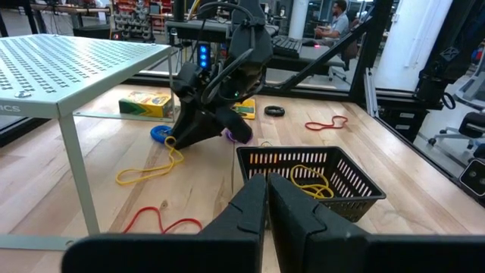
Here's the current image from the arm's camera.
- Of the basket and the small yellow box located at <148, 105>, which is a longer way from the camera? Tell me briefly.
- The small yellow box is farther.
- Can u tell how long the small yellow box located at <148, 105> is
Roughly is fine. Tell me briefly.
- 110 mm or so.
